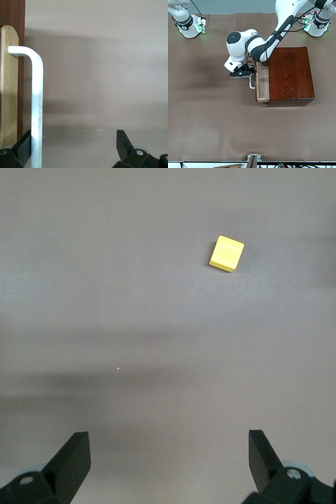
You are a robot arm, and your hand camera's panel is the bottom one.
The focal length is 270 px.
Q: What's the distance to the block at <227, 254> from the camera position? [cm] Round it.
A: About 50 centimetres.
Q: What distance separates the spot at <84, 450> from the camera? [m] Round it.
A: About 0.15 metres.
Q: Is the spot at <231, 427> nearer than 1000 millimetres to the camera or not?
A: Yes.
